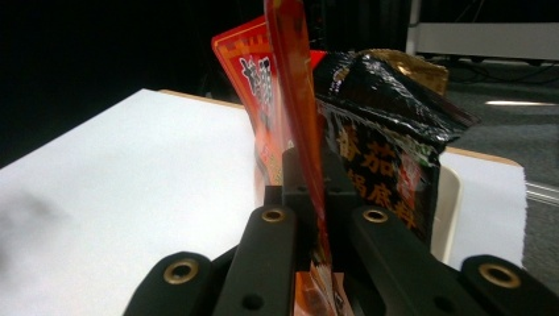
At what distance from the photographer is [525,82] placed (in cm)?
157.1

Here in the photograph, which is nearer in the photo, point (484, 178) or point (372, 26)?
point (484, 178)

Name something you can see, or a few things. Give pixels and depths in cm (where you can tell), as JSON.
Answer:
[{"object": "bin", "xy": [450, 212]}, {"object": "thin red packet", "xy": [294, 92]}, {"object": "black packet", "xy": [392, 136], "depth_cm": 14.6}]

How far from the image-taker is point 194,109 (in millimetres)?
611

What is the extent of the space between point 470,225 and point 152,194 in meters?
0.412

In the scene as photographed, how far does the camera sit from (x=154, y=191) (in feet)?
1.408

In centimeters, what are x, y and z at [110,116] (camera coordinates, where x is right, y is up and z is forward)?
(-39.1, 9.5, 66.1)

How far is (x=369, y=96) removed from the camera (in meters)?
0.154

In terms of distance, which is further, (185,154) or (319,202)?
(185,154)

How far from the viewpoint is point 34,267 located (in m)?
0.357

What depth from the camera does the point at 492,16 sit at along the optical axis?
1.471 meters

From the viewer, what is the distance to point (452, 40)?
1.396m

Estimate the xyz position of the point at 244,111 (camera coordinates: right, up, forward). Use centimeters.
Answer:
(-6.8, 9.2, 57.1)

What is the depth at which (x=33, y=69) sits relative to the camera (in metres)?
1.021

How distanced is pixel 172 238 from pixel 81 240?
133 mm

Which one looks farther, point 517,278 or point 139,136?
point 139,136

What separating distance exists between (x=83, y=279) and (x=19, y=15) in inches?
42.74

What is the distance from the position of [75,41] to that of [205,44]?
0.627 metres
